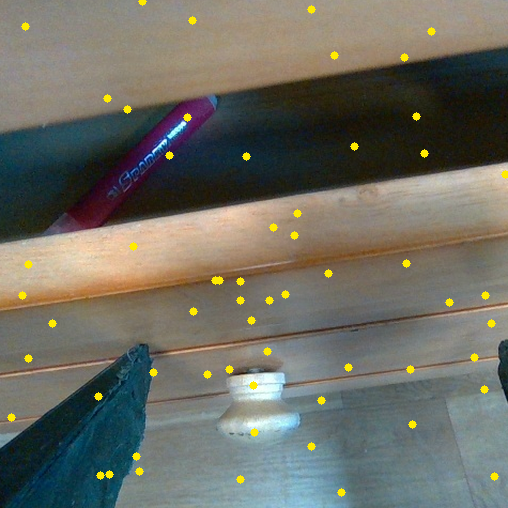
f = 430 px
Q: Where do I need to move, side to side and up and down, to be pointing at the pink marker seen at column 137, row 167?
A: Left 8.1cm, then up 0.2cm
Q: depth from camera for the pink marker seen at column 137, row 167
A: 21.3cm
